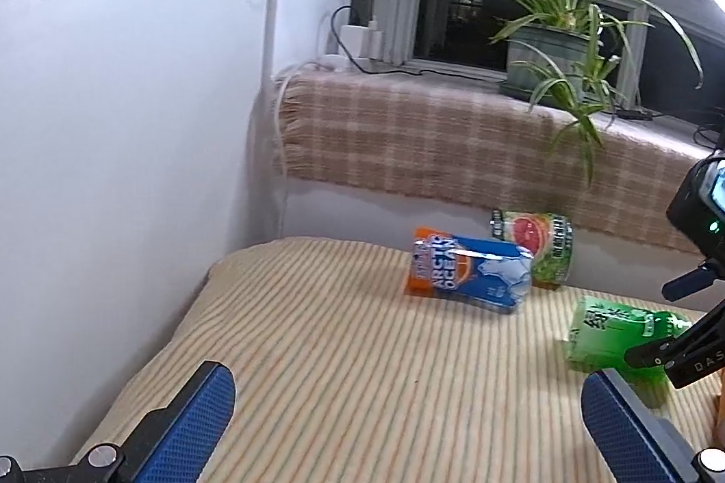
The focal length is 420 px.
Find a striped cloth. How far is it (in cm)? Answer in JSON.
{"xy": [430, 139], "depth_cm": 48.6}
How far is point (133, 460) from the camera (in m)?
0.063
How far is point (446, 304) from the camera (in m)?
0.425
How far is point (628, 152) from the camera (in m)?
0.447
